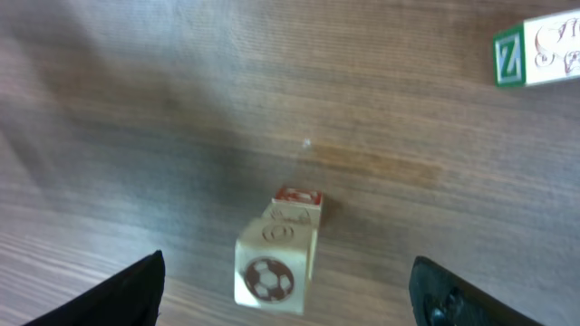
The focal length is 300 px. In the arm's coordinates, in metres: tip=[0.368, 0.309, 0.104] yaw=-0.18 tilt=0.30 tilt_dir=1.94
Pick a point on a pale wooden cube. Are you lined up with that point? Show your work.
Pale wooden cube: pixel (275, 244)
Going straight down, the gripper lands at: (314, 184)
Offset right in the image: about -0.009 m
Offset up in the image: about -0.005 m
Image right, in the arm's axes = (cos(yaw), sin(yaw)) = (cos(-0.18), sin(-0.18)) = (0.984, -0.179)
Image up, in the arm's axes = (-sin(yaw), cos(yaw)) = (0.179, 0.984)
Move = offset right * image right + offset up * image up = -0.009 * (0.984, -0.179) + (-0.005) * (0.179, 0.984) = (-0.010, -0.003) m
Target = tip + move = (0.368, 0.309) + (-0.010, -0.003) = (0.358, 0.306) m
Distance to move = sqrt((-0.010)^2 + (-0.003)^2) = 0.010 m
Lined up (within 0.02 m)? 0.010 < 0.02, so yes
